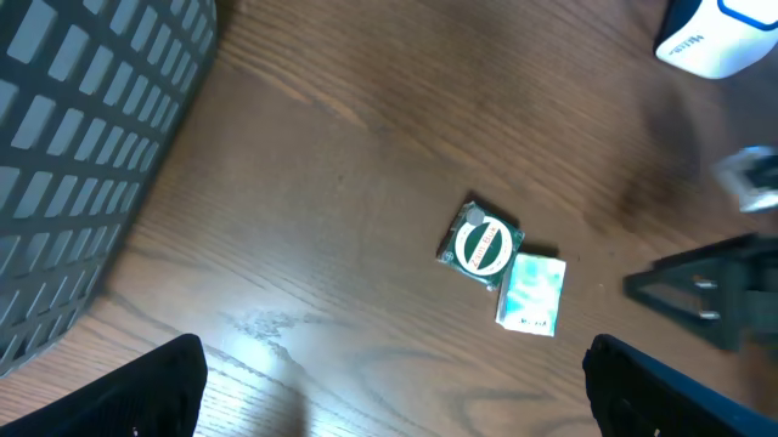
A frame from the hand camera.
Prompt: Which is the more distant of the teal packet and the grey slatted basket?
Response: The teal packet

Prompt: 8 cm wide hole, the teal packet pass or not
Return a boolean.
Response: True

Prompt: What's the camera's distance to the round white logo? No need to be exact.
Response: Around 38 cm

